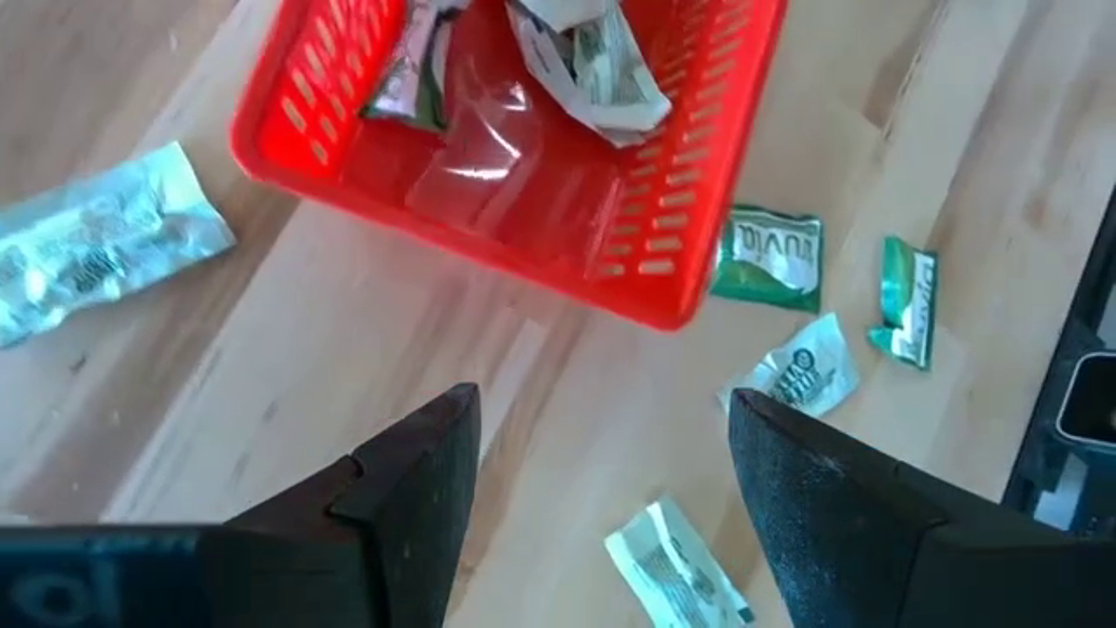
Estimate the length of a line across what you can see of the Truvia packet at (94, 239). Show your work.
Actual size ≈ 3.3 cm
Edge pixels: (70, 183), (119, 296)
Size in the image = √((119 - 70)² + (296 - 183)²) = 123 px
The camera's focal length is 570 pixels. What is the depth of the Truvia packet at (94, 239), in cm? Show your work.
Depth = focal length · actual size / size in the image = 570 · 3.3 / 123 = 15.3 cm
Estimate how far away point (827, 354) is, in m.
0.224
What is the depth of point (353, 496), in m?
0.064
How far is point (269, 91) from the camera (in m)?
0.118
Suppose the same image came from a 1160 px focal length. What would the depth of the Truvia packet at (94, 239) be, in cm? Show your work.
Depth = focal length · actual size / size in the image = 1160 · 3.3 / 123 = 31.1 cm
